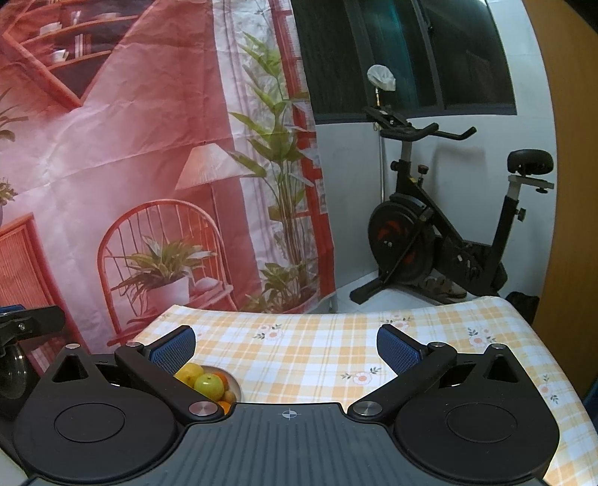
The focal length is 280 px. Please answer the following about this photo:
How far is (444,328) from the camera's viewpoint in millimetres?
492

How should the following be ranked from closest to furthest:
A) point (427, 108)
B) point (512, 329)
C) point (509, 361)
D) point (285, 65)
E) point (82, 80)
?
point (509, 361)
point (512, 329)
point (82, 80)
point (285, 65)
point (427, 108)

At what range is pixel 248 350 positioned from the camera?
0.555 metres

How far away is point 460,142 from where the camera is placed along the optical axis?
1158mm

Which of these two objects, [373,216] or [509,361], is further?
[373,216]

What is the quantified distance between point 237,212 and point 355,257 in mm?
1034

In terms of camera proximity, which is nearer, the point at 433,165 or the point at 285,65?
the point at 285,65

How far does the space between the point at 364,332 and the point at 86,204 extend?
0.761m

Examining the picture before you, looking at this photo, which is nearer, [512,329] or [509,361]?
[509,361]

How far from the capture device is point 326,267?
123.9cm

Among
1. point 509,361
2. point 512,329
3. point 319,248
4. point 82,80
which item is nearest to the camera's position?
point 509,361

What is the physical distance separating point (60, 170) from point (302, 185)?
85.7cm

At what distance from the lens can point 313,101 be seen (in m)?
1.471

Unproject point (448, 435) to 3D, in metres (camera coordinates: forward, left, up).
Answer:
(0.043, -0.034, -0.036)

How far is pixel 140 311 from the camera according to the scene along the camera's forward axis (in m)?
0.762

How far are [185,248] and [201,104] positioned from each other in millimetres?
459

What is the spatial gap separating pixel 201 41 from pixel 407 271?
1.455 meters

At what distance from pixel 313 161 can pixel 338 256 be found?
2.475 feet

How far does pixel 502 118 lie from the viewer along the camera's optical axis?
0.885 meters

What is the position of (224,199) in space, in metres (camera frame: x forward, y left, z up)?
(0.879, 0.200, 0.202)

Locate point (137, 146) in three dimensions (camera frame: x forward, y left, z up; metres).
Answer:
(0.657, 0.418, 0.324)

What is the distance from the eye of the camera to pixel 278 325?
630 mm

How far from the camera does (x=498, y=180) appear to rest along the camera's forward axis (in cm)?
103.0
